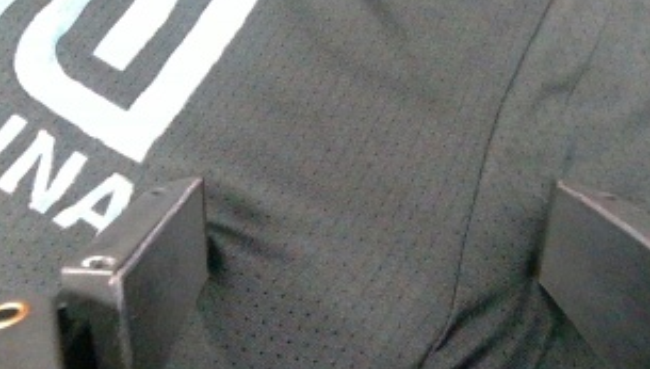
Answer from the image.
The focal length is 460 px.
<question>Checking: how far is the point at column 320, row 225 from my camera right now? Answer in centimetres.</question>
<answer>12.5 centimetres</answer>
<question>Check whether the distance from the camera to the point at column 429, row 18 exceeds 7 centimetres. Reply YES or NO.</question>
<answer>YES</answer>
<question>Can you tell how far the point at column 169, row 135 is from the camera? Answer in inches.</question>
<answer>5.4 inches</answer>
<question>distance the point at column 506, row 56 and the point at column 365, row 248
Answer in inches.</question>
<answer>3.4 inches</answer>
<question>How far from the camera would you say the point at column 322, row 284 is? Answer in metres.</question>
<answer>0.116 metres</answer>
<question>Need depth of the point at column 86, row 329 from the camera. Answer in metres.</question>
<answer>0.065 metres</answer>
